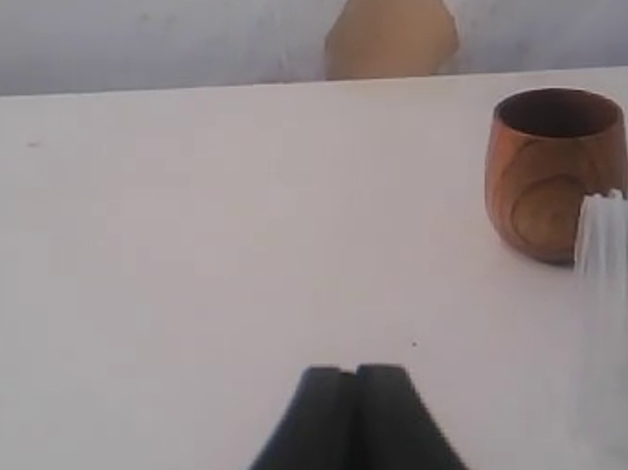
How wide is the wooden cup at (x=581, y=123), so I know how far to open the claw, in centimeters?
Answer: Around 6.1 centimeters.
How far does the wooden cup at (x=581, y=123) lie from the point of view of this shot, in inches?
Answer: Around 16.7 inches.
